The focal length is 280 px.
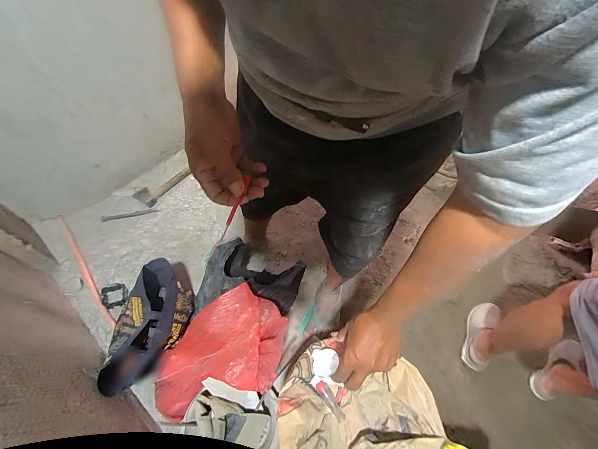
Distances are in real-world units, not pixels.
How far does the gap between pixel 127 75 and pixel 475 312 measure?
5.020 feet

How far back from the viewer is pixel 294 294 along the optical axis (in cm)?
93.3

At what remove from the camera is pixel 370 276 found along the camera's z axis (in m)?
1.151

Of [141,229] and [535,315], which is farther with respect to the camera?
[141,229]

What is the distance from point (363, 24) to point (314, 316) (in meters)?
0.940

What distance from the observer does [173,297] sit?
81.9 cm

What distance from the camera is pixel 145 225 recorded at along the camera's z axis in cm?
117.2

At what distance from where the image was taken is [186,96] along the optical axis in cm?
34.6

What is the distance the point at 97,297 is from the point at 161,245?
0.274 m

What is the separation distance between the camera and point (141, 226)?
117.0 cm

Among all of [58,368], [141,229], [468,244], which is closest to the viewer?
[468,244]

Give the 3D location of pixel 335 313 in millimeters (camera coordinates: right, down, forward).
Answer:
(132, 319, 1015)

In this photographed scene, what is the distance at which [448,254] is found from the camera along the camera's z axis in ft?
1.060

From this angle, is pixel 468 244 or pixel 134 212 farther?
pixel 134 212

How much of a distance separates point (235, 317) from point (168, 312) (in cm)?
22.1

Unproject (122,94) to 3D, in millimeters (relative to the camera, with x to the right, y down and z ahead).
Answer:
(-636, -467, 1019)

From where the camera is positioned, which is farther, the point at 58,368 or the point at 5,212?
the point at 5,212

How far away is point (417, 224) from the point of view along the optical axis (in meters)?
1.286

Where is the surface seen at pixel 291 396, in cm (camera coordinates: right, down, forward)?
(-1.5, 33.3, 54.8)

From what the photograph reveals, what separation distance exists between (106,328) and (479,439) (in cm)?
124.3

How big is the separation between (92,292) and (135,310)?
316mm

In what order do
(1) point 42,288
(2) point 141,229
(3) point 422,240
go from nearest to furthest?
(3) point 422,240
(1) point 42,288
(2) point 141,229

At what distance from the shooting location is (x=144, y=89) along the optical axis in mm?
1070
